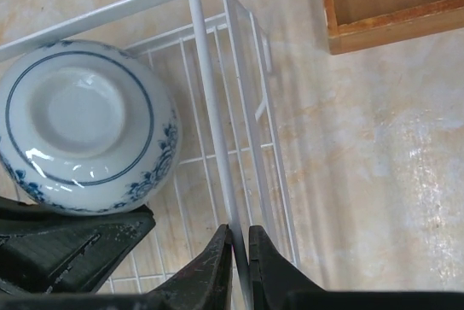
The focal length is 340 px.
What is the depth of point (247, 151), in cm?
27.7
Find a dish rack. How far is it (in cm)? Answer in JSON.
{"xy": [220, 51], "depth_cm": 27.1}
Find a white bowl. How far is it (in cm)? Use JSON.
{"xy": [85, 128], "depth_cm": 17.3}
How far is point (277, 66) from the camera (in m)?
0.26
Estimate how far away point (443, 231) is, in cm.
24.7
